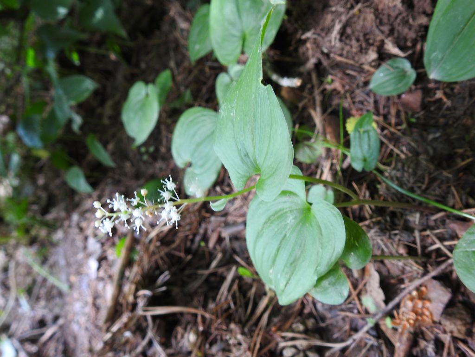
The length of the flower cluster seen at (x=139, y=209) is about 2.7 centimeters.
